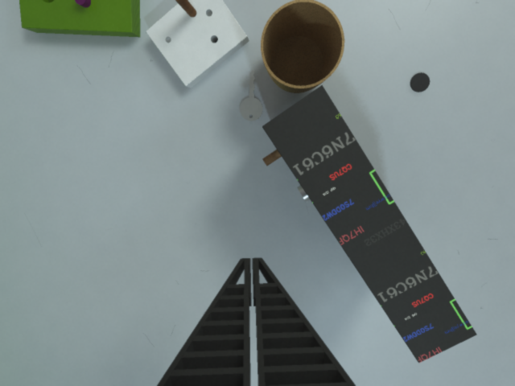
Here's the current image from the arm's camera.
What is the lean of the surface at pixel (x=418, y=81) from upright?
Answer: roughly 90 deg
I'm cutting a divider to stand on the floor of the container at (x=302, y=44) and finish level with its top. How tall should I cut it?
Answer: roughly 10 cm
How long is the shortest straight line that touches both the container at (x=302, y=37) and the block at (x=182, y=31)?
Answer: roughly 3 cm
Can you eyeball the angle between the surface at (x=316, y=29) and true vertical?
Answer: roughly 2 deg
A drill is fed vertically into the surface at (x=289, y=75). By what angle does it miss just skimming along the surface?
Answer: roughly 90 deg
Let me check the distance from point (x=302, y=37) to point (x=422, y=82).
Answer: roughly 14 cm
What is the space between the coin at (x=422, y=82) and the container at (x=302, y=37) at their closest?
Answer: roughly 10 cm
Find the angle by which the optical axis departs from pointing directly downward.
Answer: roughly 13 deg
